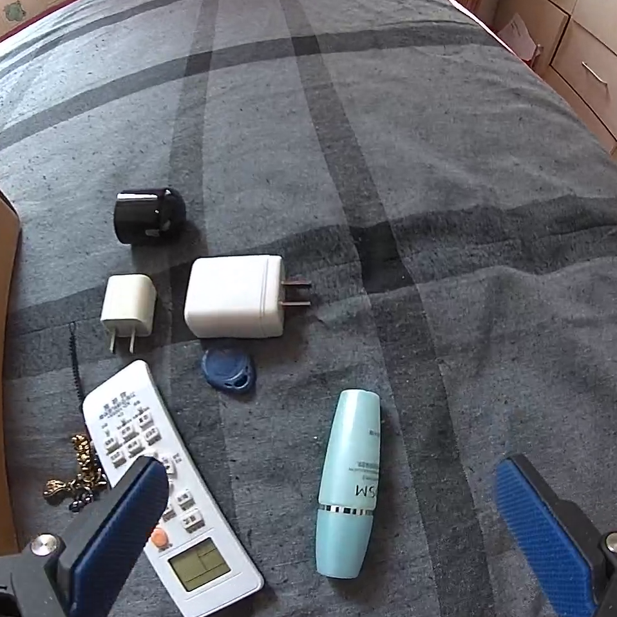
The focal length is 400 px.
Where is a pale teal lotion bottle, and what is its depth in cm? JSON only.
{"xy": [346, 481], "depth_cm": 16.5}
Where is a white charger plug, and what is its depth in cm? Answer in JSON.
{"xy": [236, 295], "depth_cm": 19.7}
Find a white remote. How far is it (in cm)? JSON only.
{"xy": [199, 559], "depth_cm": 15.8}
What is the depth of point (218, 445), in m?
0.190
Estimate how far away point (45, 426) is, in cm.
19.1
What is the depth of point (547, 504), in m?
0.082
